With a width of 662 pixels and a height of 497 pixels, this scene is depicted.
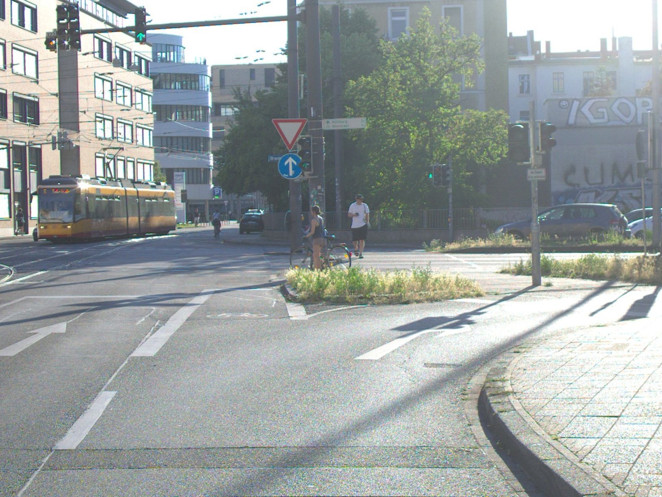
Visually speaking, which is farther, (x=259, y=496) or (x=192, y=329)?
(x=192, y=329)

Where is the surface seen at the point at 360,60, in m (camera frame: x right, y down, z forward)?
(1.39, -8.88, 67.31)

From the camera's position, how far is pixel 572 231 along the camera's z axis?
43555mm

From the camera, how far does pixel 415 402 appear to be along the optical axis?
1161 centimetres

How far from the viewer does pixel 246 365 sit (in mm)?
14254

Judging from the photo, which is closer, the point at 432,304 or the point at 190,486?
the point at 190,486

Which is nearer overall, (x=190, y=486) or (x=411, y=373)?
(x=190, y=486)

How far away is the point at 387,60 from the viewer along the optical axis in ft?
224

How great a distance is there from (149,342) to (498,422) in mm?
6934

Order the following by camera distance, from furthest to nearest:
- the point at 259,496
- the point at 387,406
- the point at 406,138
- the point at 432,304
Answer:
the point at 406,138 > the point at 432,304 > the point at 387,406 > the point at 259,496

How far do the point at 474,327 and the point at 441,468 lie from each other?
32.9ft

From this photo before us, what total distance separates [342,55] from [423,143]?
26.0ft

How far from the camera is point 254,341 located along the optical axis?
660 inches

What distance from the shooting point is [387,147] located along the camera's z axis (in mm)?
60786

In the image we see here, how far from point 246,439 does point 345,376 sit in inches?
144

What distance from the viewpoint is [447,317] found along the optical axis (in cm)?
2015

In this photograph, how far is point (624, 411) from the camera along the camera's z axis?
10.1 meters

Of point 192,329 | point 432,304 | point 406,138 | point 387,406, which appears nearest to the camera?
point 387,406

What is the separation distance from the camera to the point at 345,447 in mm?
9326

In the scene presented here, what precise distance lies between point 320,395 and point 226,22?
22.7 m

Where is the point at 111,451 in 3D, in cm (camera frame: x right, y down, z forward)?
(-142, 131, 920)

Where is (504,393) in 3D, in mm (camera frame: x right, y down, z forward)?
(1399, 1158, 11427)

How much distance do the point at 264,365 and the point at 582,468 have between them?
651cm
